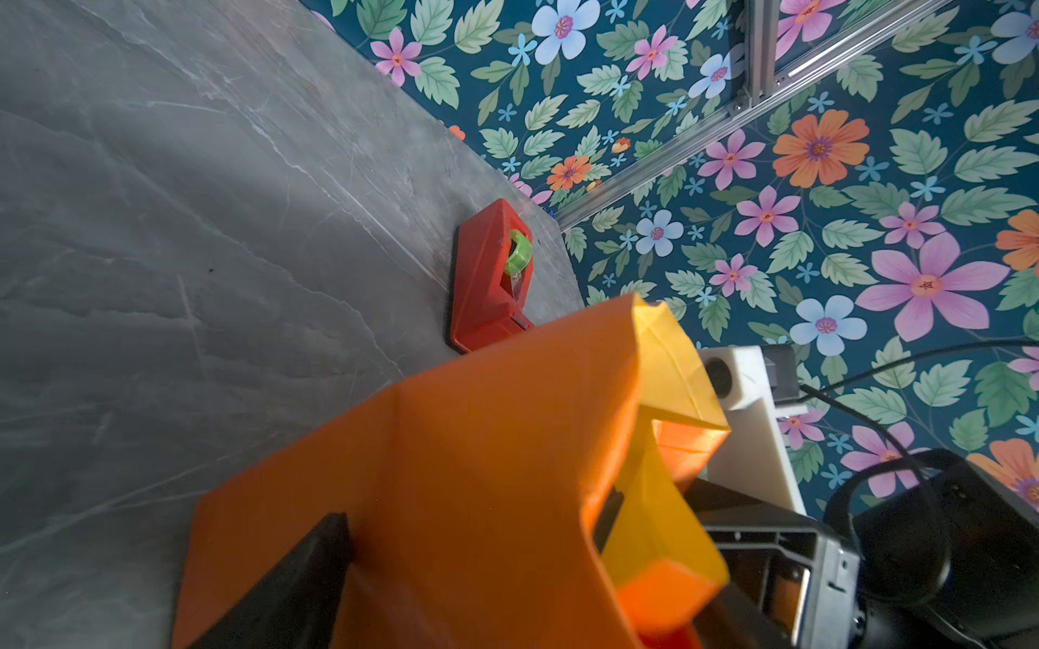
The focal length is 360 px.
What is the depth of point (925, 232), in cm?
51.9
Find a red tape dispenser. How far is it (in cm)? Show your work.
Position in the image: (492, 249)
Opposite edges: (454, 276), (531, 275)
Span in pixels = sqrt((531 - 454)**2 + (276 - 275)**2) = 77 px
True span ~ 7.8 cm
Distance from the camera = focal length * true span / span in pixels = 360 * 7.8 / 77 = 36.5 cm
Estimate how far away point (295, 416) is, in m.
0.202
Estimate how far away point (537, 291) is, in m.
0.551
